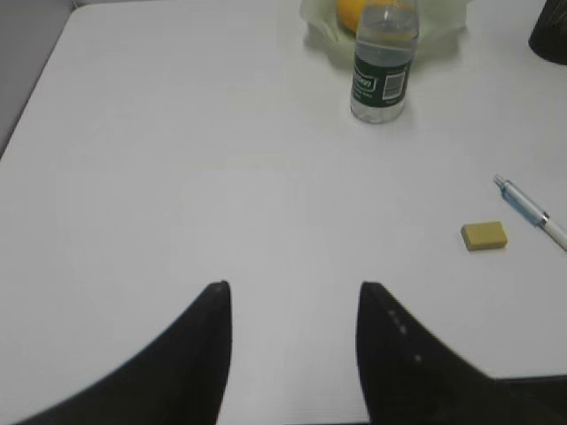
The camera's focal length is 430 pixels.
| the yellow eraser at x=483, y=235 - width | 0.9 inches. |
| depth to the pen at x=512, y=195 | 16.0 inches. |
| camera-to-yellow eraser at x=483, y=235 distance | 14.9 inches. |
